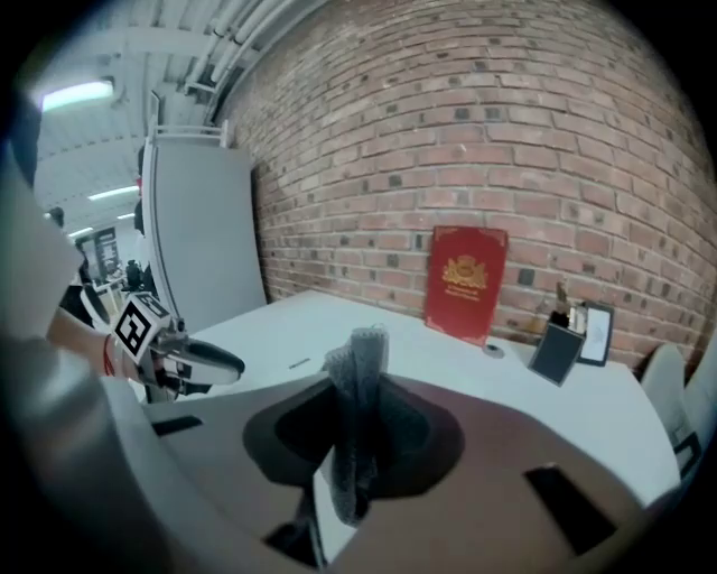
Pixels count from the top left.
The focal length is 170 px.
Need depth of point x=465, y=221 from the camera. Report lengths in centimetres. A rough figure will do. approximately 37 cm
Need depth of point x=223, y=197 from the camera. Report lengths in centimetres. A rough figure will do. approximately 64 cm
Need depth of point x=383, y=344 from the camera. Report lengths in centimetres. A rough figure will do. approximately 9 cm
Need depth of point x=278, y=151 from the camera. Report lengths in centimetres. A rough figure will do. approximately 66 cm
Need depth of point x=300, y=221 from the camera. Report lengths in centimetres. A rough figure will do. approximately 70 cm
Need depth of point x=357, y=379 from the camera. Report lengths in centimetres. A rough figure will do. approximately 9 cm
